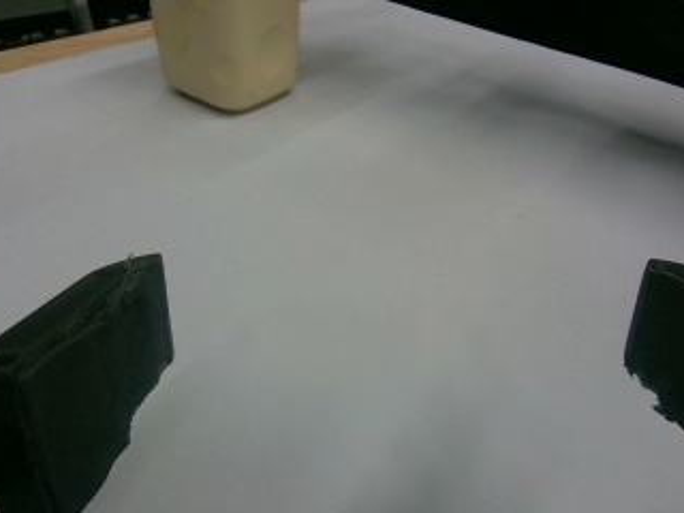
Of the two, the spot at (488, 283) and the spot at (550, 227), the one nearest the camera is the spot at (488, 283).
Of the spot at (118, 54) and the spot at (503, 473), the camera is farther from the spot at (118, 54).
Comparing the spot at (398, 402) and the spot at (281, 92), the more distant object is the spot at (281, 92).
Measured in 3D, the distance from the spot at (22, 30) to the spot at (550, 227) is 206.4 cm.
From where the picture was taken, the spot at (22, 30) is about 169.2 cm away.
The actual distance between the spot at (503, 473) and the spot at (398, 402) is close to 4.4 cm.
